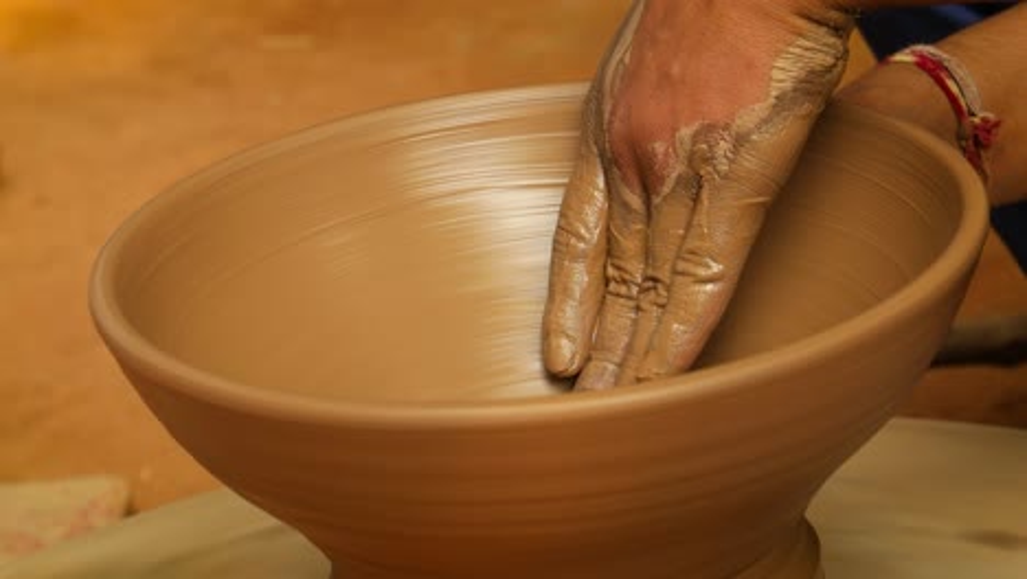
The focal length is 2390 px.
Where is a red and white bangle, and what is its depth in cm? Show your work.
Position in the image: (957, 99)
Opposite edges: (920, 44), (986, 180)
Span in pixels = √((986 − 920)² + (180 − 44)²) = 151 px
Actual span ≈ 7.0 cm
Distance = focal length × actual span / span in pixels = 2390 × 7.0 / 151 = 110.8 cm
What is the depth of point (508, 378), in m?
1.01
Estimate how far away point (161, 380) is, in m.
0.81
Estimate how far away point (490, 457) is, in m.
0.77
